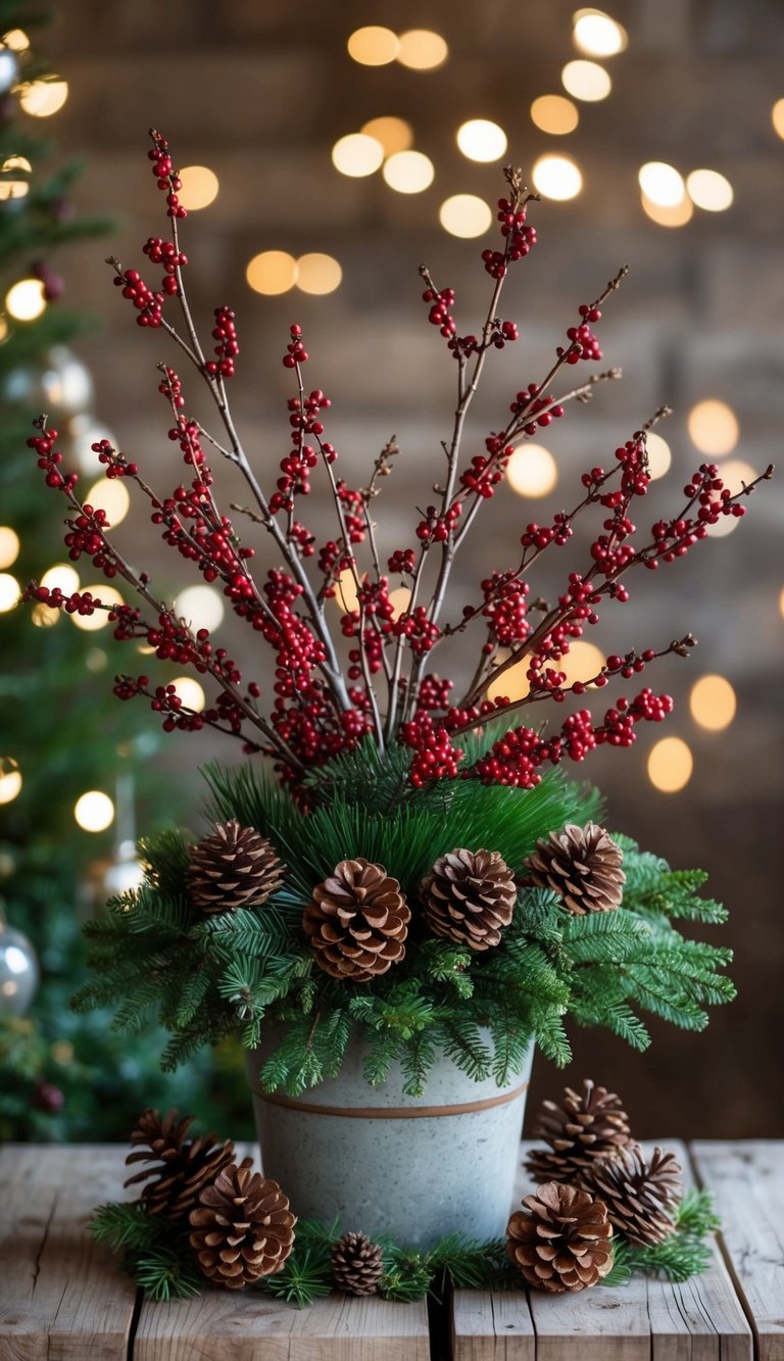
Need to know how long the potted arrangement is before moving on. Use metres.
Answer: 0.662 meters
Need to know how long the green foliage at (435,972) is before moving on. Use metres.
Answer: 0.369 meters
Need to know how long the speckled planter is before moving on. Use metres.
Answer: 0.152 meters
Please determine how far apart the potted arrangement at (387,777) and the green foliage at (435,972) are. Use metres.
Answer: 0.131 meters
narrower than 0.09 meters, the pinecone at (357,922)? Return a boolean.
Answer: true
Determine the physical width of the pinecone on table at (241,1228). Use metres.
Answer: 0.059 meters
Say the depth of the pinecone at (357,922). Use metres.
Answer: 1.099 meters
